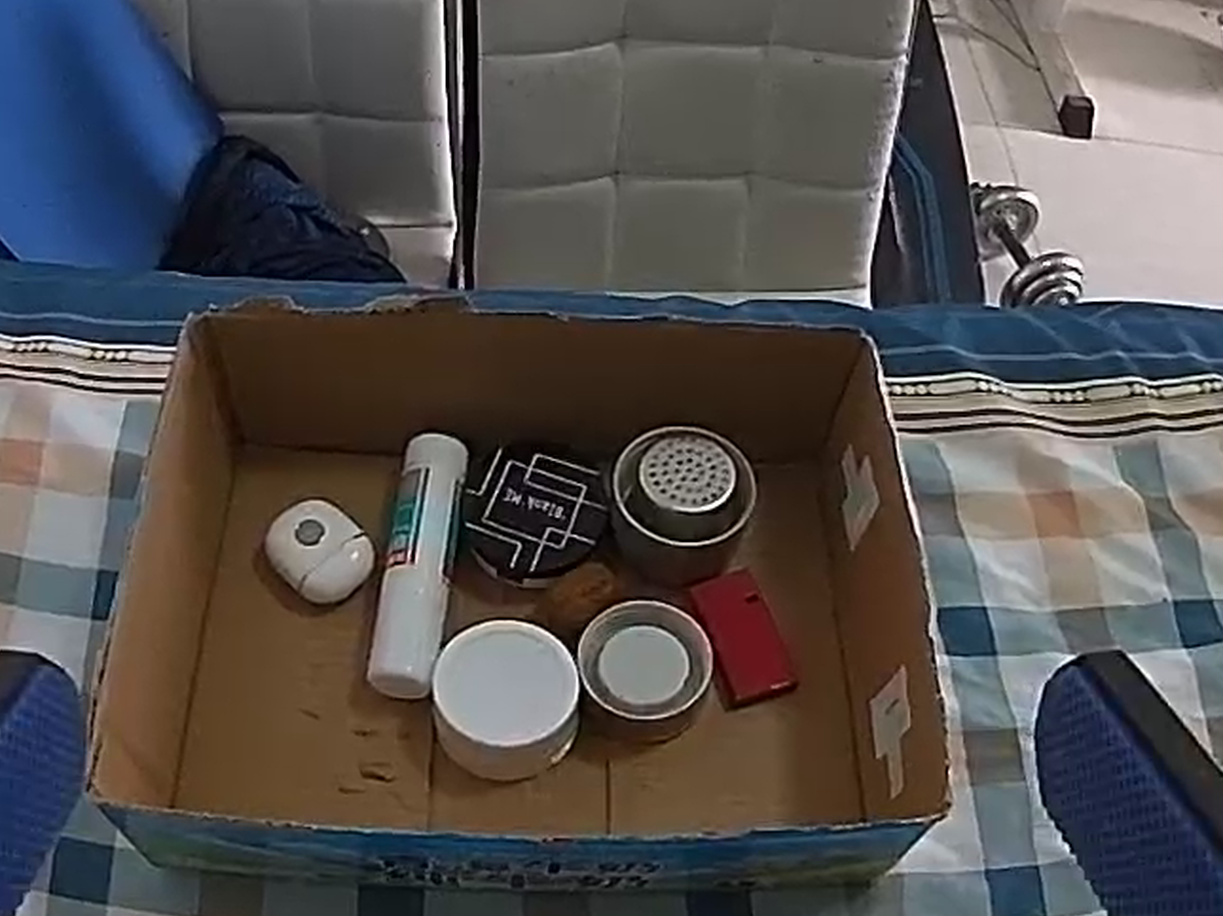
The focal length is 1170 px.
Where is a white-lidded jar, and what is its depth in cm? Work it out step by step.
Location: (505, 695)
Opposite edges: (431, 700), (579, 700)
Size in the image = 579 - 431 = 148 px
Physical size ~ 6.7 cm
Depth = focal length * physical size / size in the image = 1170 * 6.7 / 148 = 53.0 cm
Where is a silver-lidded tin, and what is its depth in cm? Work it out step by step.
Location: (647, 672)
Opposite edges: (581, 683), (711, 657)
Size in the image = sqrt((711 - 581)**2 + (683 - 657)**2) = 133 px
Physical size ~ 6.3 cm
Depth = focal length * physical size / size in the image = 1170 * 6.3 / 133 = 55.4 cm
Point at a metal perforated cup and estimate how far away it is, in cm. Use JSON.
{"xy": [685, 501], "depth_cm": 55.2}
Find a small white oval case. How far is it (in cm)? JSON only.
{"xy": [321, 552], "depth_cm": 56.4}
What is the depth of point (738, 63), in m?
1.000
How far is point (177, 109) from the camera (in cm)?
107.3
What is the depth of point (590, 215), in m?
1.099
